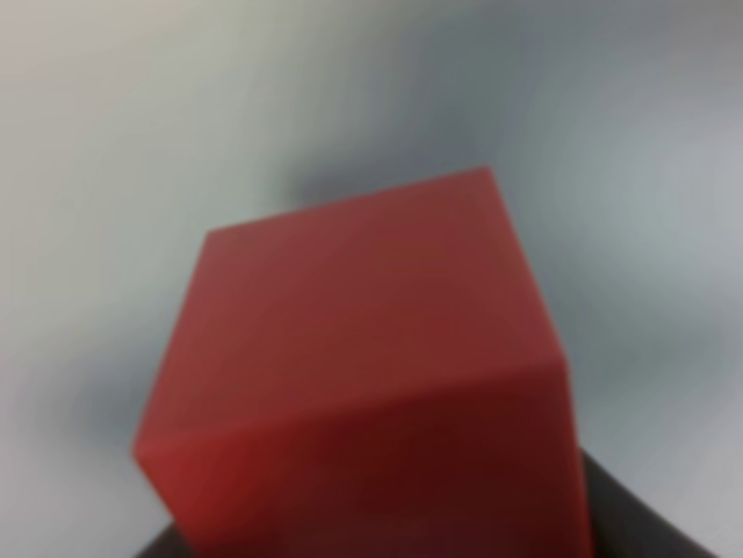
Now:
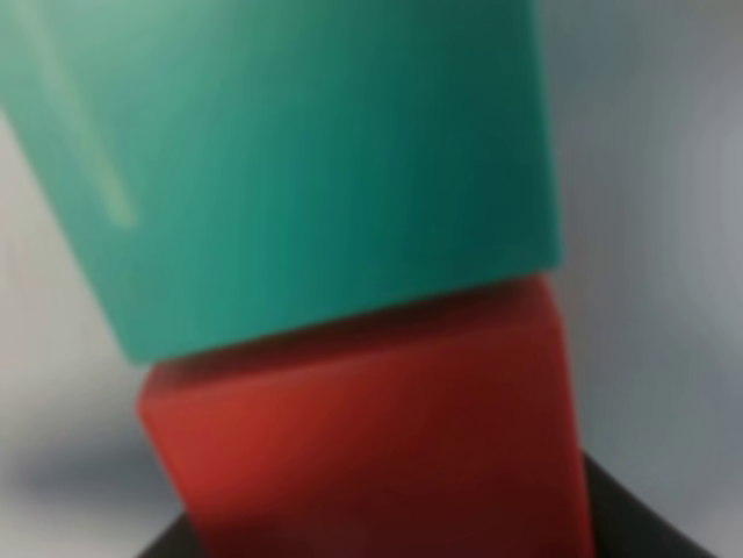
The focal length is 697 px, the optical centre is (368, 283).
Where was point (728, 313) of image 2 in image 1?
out of view
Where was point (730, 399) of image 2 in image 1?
out of view
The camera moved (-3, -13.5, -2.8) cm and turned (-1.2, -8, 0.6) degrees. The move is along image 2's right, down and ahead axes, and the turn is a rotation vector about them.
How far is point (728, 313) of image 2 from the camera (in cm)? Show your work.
In image 1: out of view, so can't triangulate
Depth ≈ 11.7 cm
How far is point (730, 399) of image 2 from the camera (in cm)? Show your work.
In image 1: out of view, so can't triangulate
Depth ≈ 12.5 cm
